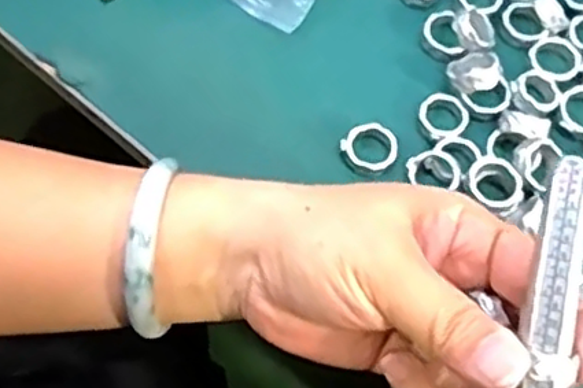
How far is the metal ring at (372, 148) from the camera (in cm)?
34.0
